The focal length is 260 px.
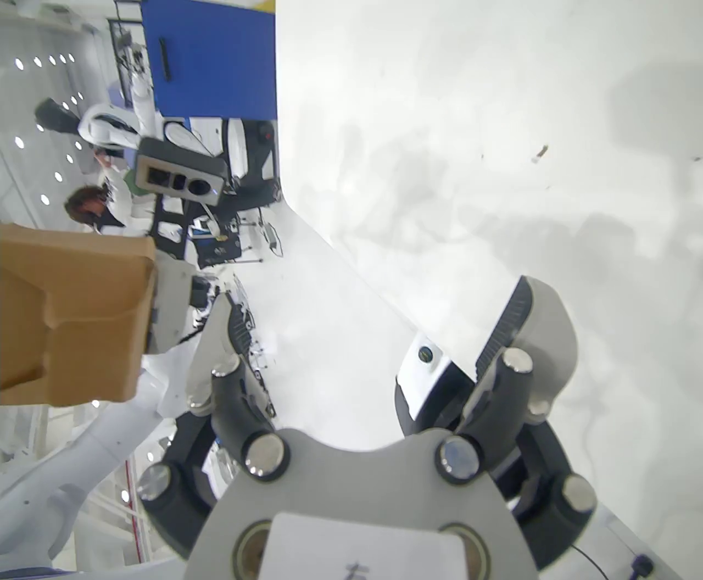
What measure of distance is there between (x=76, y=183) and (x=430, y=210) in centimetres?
741.6

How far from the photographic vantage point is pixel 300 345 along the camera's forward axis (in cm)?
295.2

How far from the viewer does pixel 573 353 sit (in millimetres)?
75

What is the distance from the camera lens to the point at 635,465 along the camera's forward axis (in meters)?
0.165

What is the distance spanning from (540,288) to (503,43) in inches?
7.40

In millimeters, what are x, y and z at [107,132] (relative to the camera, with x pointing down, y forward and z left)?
(-899, 1528, 1595)

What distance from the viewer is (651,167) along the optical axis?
13.1 cm

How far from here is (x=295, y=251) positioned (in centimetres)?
251.8

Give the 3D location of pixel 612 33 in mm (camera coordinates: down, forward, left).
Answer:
(-130, 128, -134)

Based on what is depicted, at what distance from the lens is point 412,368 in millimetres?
801

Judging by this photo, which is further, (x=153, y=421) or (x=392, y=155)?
(x=153, y=421)

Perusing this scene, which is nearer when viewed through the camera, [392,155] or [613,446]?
[613,446]

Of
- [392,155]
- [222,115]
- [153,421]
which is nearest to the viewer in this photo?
[392,155]

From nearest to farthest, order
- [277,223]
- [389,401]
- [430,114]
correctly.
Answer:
[430,114], [389,401], [277,223]

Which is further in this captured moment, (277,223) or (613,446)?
(277,223)

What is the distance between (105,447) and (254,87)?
133.3 cm

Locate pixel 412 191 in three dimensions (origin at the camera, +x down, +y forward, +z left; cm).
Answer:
(-8.5, 26.7, -5.3)

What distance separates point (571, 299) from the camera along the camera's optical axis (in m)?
0.178

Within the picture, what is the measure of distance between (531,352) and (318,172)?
39.7 cm

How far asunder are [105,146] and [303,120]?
2058 millimetres

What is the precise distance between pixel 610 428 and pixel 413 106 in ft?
0.976

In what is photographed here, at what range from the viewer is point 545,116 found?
6.50 inches

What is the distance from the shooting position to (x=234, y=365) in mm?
80
